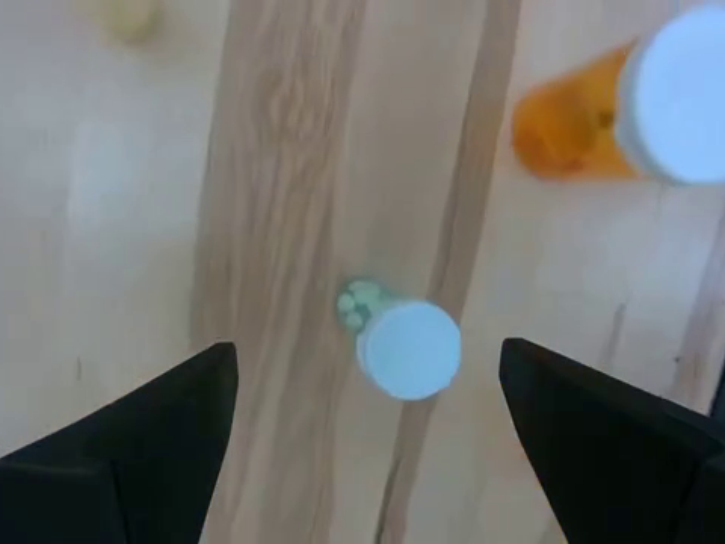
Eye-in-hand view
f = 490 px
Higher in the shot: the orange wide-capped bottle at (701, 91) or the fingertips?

The orange wide-capped bottle at (701, 91).

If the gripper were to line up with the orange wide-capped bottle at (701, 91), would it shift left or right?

Right.

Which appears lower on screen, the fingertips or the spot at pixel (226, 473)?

The spot at pixel (226, 473).

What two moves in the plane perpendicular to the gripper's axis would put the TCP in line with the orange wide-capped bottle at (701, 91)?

Right by 8.1 centimetres, up by 5.8 centimetres.

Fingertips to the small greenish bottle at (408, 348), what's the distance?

1.8 centimetres.

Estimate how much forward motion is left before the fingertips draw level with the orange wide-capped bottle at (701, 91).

2.9 centimetres.

